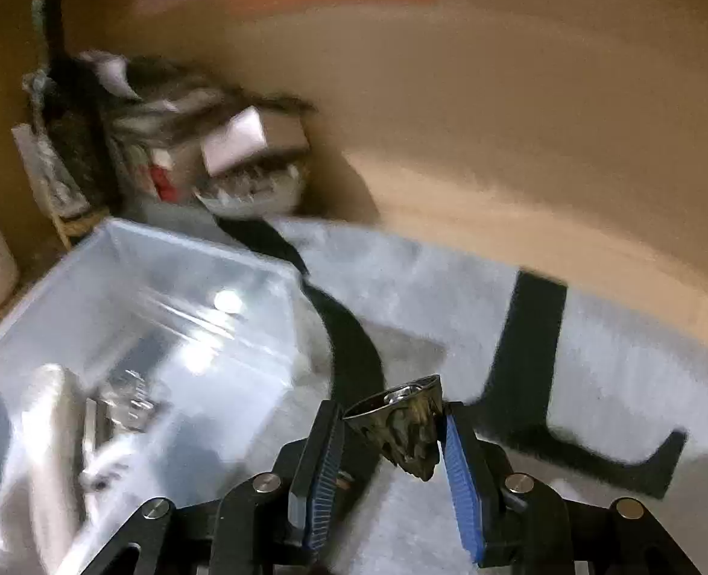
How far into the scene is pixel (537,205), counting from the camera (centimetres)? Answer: approx. 28.8 centimetres
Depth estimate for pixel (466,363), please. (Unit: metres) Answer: approx. 0.218 metres
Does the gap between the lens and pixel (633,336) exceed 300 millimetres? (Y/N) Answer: N
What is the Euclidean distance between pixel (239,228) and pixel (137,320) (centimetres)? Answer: approx. 11.5 centimetres
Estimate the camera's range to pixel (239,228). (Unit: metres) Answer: approx. 0.308 metres
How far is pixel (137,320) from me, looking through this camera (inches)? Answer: approx. 10.0 inches
